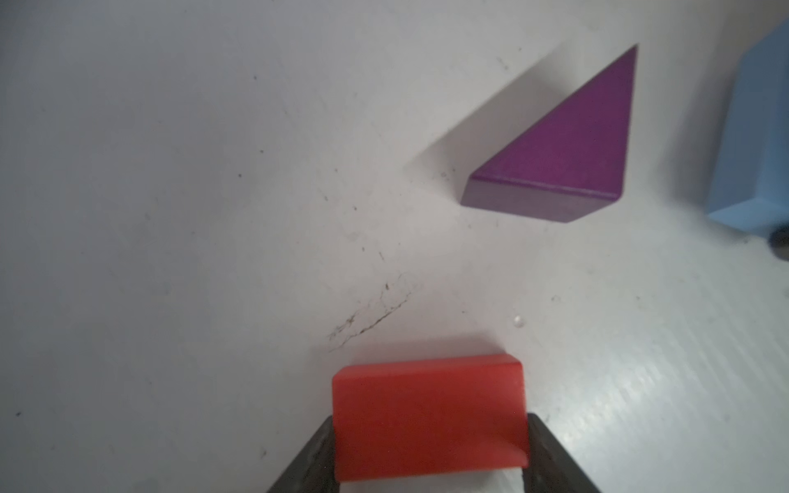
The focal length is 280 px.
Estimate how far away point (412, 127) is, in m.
0.10
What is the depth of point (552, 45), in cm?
10.1
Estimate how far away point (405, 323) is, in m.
0.10
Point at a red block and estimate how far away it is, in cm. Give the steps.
Pixel: (434, 416)
Endpoints: (333, 424), (525, 409)
Size in the image = √((525 − 333)² + (424 − 409)²) = 193 px
Physical size ≈ 5.8 cm
Distance from the camera = focal length × physical size ÷ size in the image = 280 × 5.8 ÷ 193 = 8.4 cm
